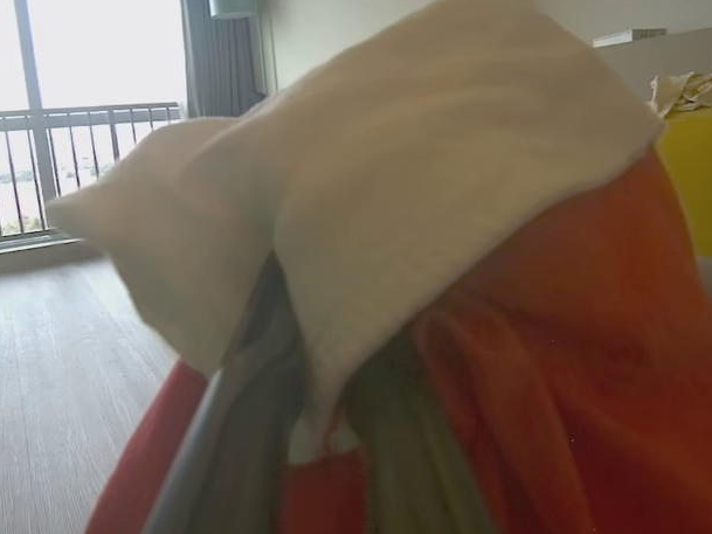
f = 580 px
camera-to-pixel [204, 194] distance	10 cm
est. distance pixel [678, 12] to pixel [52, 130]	315 cm
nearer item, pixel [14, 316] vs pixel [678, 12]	pixel [678, 12]
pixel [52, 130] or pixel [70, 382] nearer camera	pixel [70, 382]
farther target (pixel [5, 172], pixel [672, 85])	pixel [5, 172]
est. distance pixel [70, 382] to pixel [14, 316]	93 cm
